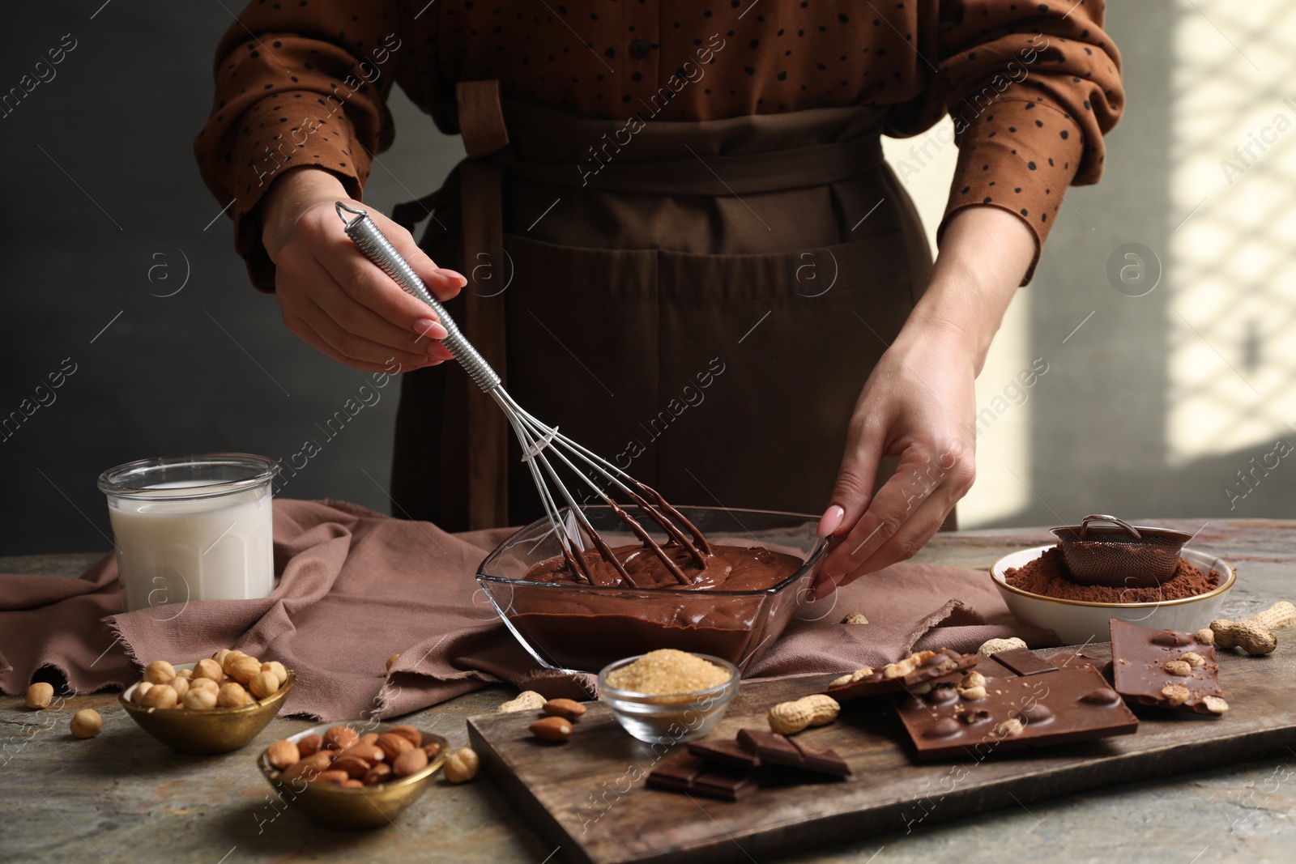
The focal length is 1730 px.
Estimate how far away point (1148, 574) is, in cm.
101.5
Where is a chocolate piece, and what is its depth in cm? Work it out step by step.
Position in the image: (1016, 714)
Endpoints: (905, 727), (1123, 701)
Apparent size = sqrt((1123 - 905)**2 + (727 - 701)**2) = 220 px
Real size ~ 10.8 cm
Depth = focal length * real size / apparent size = 1730 * 10.8 / 220 = 84.9 cm
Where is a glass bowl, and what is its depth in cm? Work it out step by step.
Position in the image: (648, 609)
Endpoints: (496, 609), (812, 578)
Apparent size = sqrt((812 - 496)**2 + (609 - 578)**2) = 318 px
Real size ~ 17.7 cm
Depth = focal length * real size / apparent size = 1730 * 17.7 / 318 = 96.3 cm
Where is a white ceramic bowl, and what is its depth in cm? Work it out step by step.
Position in the image: (1099, 615)
Endpoints: (1006, 602), (1221, 602)
Apparent size = 1221 - 1006 = 215 px
Real size ~ 12.6 cm
Depth = focal length * real size / apparent size = 1730 * 12.6 / 215 = 101.4 cm
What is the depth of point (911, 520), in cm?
102.5
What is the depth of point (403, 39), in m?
1.273
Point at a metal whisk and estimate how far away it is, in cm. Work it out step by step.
Position in the image: (544, 436)
Endpoints: (337, 203), (684, 585)
Apparent size = sqrt((684 - 337)**2 + (585 - 203)**2) = 516 px
Real size ~ 30.9 cm
Depth = focal length * real size / apparent size = 1730 * 30.9 / 516 = 103.6 cm
